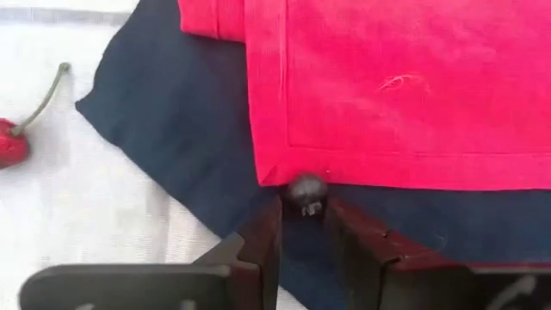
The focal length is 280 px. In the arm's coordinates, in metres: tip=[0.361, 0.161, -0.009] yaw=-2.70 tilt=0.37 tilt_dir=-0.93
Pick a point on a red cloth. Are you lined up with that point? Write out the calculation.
Red cloth: at (400, 84)
Spot straight below the gripper: (304, 204)
Error right in the image ≈ 0.034 m
Error up in the image ≈ 0.044 m
Image right, in the arm's axes = (cos(yaw), sin(yaw)) = (cos(-2.70), sin(-2.70)) = (-0.904, -0.427)
Image up, in the arm's axes = (-sin(yaw), cos(yaw)) = (0.427, -0.904)
Move = error right × image right + error up × image up = 0.034 × (-0.904, -0.427) + 0.044 × (0.427, -0.904) = (-0.012, -0.054) m
Goal = tip + move = (0.361, 0.161) + (-0.012, -0.054) = (0.349, 0.107) m
Distance to move = √((-0.012)² + (-0.054)²) = 0.055 m
Lined up (within 0.02 m)? 0.055 ≥ 0.02, so no
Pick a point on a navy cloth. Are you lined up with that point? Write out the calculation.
Navy cloth: at (164, 106)
Spot straight below the gripper: (304, 204)
Error right in the image ≈ -0.054 m
Error up in the image ≈ 0.038 m
Image right, in the arm's axes = (cos(yaw), sin(yaw)) = (cos(-2.70), sin(-2.70)) = (-0.904, -0.427)
Image up, in the arm's axes = (-sin(yaw), cos(yaw)) = (0.427, -0.904)
Move = error right × image right + error up × image up = -0.054 × (-0.904, -0.427) + 0.038 × (0.427, -0.904) = (0.065, -0.011) m
Goal = tip + move = (0.361, 0.161) + (0.065, -0.011) = (0.426, 0.150) m
Distance to move = √(0.065² + (-0.011)²) = 0.066 m
Lined up (within 0.02 m)? 0.066 ≥ 0.02, so no
